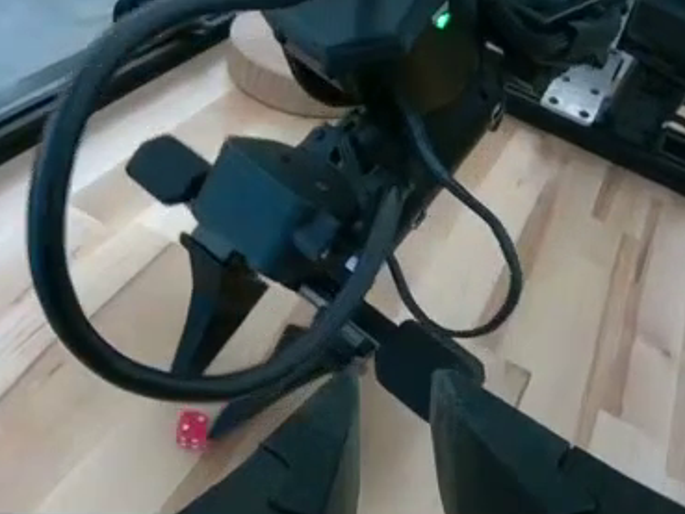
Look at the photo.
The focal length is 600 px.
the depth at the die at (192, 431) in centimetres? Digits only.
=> 29.2
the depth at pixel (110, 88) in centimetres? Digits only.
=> 46.3
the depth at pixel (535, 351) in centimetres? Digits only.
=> 37.5
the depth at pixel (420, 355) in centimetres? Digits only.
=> 23.7
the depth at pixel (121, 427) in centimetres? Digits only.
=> 28.8
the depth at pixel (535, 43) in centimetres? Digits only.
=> 23.8
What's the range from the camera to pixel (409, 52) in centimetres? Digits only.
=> 19.6
